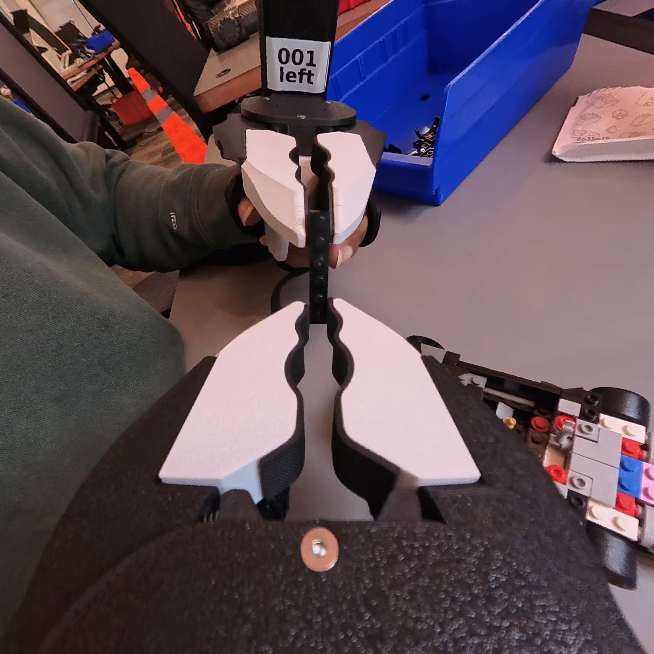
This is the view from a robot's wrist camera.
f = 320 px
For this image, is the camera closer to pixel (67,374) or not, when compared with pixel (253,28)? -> Yes
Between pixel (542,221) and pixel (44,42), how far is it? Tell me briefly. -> Around 522.5 centimetres, point to point.
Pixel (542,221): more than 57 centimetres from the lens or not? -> No
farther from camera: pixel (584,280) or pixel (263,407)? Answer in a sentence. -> That would be pixel (584,280).
